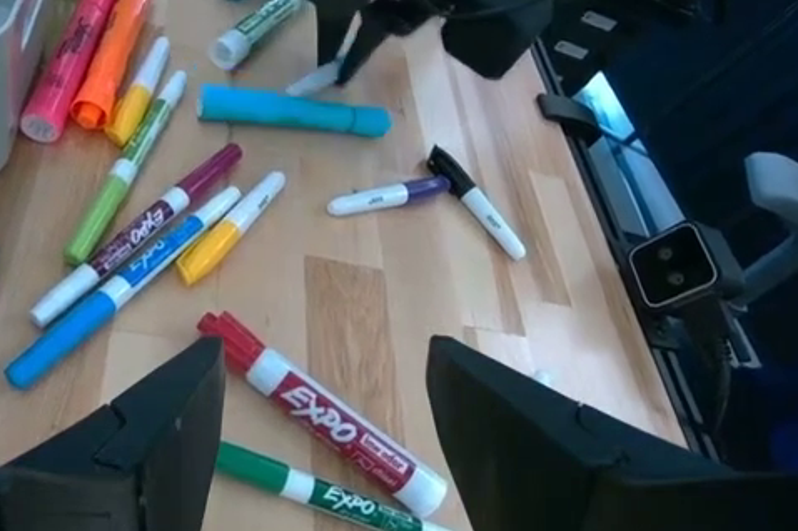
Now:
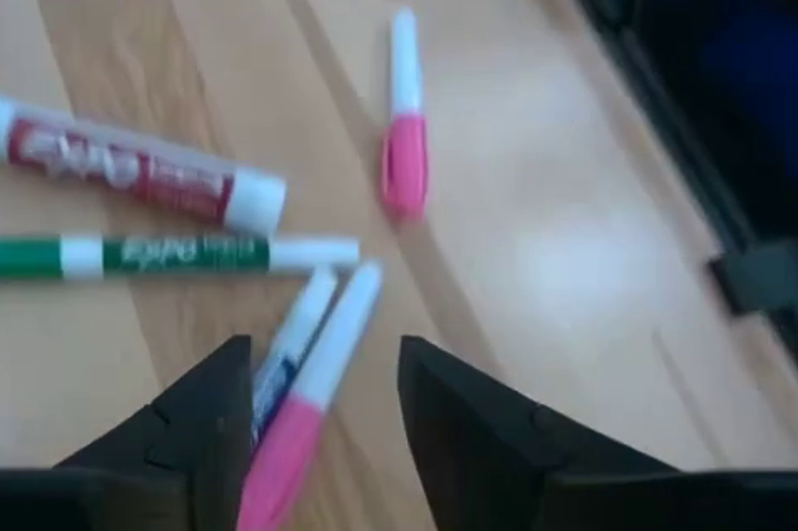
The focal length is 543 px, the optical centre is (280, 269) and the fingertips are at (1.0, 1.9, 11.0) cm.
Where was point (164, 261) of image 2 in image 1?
[350, 508]
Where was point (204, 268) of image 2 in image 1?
[374, 523]
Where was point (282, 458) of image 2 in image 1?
out of view
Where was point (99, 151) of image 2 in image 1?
[333, 414]
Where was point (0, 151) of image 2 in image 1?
[268, 388]
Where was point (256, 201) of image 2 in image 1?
[424, 490]
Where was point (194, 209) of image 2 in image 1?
[378, 477]
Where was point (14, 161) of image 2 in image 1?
[272, 397]
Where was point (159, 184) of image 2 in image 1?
[363, 451]
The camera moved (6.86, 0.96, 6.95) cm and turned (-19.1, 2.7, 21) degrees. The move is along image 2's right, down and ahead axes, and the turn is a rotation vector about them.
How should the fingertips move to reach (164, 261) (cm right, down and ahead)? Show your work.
In image 1: (350, 508)
Lens distortion: small
With the camera's turn undone = (350, 508) rotated by (19.1, -2.7, -21) degrees = (363, 284)
Disparity in x = 363 - 164 = 199 px
Pixels from centre = 363 - 280 = 83 px
Depth = (focal length · move right - pixels from centre · move ahead) / disparity = (543 · 6.86 - 83 · 6.95) / 199 = (3724.98 - 576.85) / 199 = 3148.13 / 199 = 15.8 cm
Right of the camera = (x - centre x) · depth / focal length = (164 - 280) · 15.8 / 543 = -3.4 cm
Down from the camera = (y - centre y) · depth / focal length = (261 - 269) · 15.8 / 543 = -0.2 cm
Offset = (right, down, depth) - fingertips = (-3.4, -0.2, 15.8) - (1.0, 1.9, 11.0) = (-4.4, -2.1, 4.8) cm
Would the fingertips close on that exact spot? no
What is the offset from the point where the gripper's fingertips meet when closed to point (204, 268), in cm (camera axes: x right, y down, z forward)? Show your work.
In image 1: (374, 523)
Lens distortion: small
With the camera's turn undone = (374, 523) rotated by (19.1, -2.7, -21) degrees = (388, 288)
Disparity in x = 388 - 204 = 184 px
Pixels from centre = 388 - 280 = 108 px
Depth = (focal length · move right - pixels from centre · move ahead) / disparity = (543 · 6.86 - 108 · 6.95) / 184 = (3724.98 - 750.6) / 184 = 2974.38 / 184 = 16.2 cm
Right of the camera = (x - centre x) · depth / focal length = (204 - 280) · 16.2 / 543 = -2.3 cm
Down from the camera = (y - centre y) · depth / focal length = (268 - 269) · 16.2 / 543 = 0.0 cm
Offset = (right, down, depth) - fingertips = (-2.3, 0.0, 16.2) - (1.0, 1.9, 11.0) = (-3.3, -1.9, 5.2) cm
Would the fingertips close on that exact spot? no
